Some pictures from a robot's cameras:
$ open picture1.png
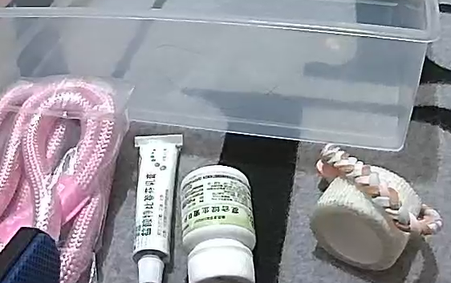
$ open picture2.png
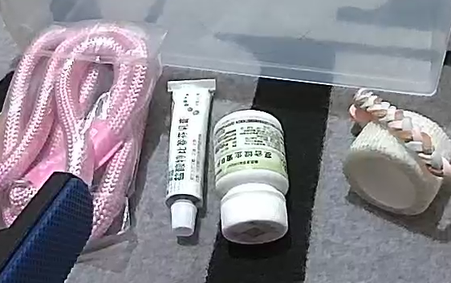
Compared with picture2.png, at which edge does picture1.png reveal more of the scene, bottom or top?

top

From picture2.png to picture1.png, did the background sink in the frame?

yes

